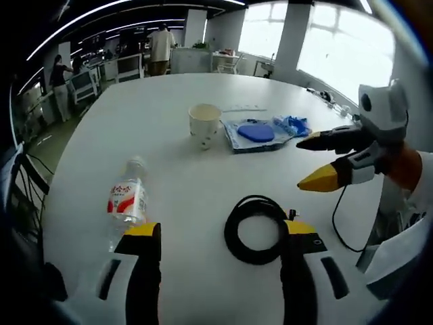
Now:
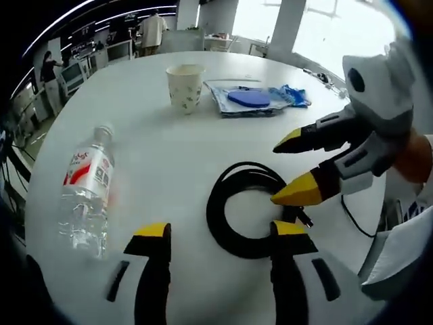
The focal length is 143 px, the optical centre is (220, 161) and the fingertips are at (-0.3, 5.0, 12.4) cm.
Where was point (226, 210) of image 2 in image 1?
[239, 231]
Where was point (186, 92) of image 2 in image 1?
[205, 132]
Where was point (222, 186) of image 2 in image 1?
[237, 211]
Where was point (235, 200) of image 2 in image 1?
[246, 223]
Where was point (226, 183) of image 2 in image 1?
[241, 209]
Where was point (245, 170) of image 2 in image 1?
[254, 201]
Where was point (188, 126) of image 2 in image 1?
[205, 162]
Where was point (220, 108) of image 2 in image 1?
[233, 145]
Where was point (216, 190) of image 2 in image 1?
[233, 214]
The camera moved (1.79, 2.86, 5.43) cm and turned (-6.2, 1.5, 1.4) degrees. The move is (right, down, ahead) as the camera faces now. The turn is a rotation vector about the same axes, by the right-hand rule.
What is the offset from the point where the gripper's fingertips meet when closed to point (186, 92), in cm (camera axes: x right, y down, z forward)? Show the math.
Match in image 1: (205, 132)
Lens distortion: too large to triangulate
Depth by eye ~ 20.5 cm
Right of the camera ~ -5.5 cm
Down from the camera ~ -11.0 cm
From the fingertips = (right, down, depth) - fingertips = (-5.5, -11.0, 20.5) - (-0.3, 5.0, 12.4) = (-5.2, -16.0, 8.1) cm
Between the fingers? no
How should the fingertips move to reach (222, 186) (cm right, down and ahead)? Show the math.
Match in image 1: (237, 211)
Lens distortion: small
Corrected for the turn = (237, 211) rotated by (6.2, -1.5, -1.4) degrees = (234, 194)
Shift in x = 234 - 222 = 12 px
Pixels from centre = 234 - 220 = 14 px
Depth = (focal length * move right - pixels from centre * move ahead) / shift = (143 * 1.79 - 14 * 5.43) / 12 = (255.97 - 76.02) / 12 = 179.95 / 12 = 15.0 cm
Right of the camera = (x - centre x) * depth / focal length = (222 - 220) * 15.0 / 143 = 0.2 cm
Down from the camera = (y - centre y) * depth / focal length = (186 - 161) * 15.0 / 143 = 2.6 cm
From the fingertips = (right, down, depth) - fingertips = (0.2, 2.6, 15.0) - (-0.3, 5.0, 12.4) = (0.5, -2.4, 2.6) cm
Between the fingers? no
